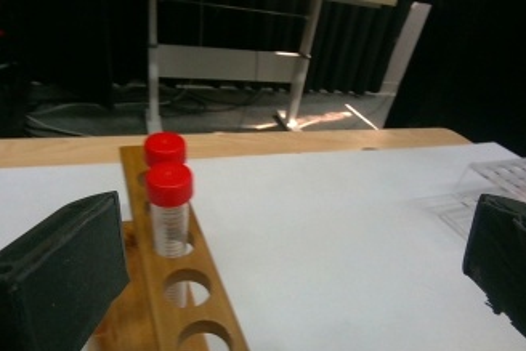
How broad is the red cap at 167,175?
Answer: 1.9 centimetres
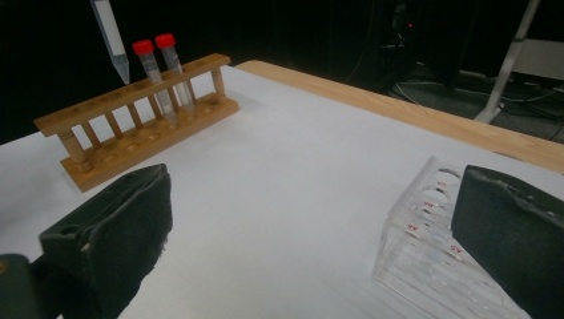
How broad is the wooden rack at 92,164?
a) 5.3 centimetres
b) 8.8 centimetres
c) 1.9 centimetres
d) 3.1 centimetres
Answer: b) 8.8 centimetres
